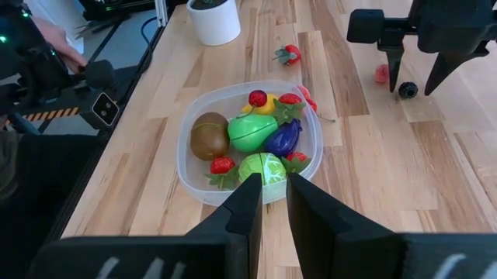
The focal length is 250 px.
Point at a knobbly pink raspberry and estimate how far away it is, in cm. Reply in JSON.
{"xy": [380, 74], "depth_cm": 37.4}
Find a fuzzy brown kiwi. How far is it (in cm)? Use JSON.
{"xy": [208, 135], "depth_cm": 30.5}
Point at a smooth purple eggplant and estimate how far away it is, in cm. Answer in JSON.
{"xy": [285, 137], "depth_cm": 28.6}
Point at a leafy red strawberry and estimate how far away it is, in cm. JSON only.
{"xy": [287, 53], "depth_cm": 42.6}
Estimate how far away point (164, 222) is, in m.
0.30
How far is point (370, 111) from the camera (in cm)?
35.0
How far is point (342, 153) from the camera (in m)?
0.32
